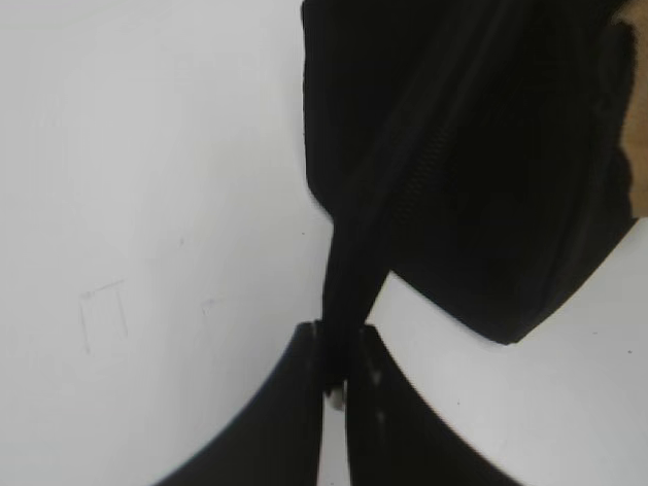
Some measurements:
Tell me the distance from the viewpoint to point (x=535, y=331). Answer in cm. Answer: Approx. 28.3cm
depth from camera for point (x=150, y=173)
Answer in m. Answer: Approx. 0.355m
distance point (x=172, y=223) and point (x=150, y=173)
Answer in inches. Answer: Approx. 1.7in
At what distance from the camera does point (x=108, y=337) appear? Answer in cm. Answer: Approx. 32.5cm
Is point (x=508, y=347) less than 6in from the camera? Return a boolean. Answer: False
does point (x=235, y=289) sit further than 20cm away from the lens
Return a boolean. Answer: True
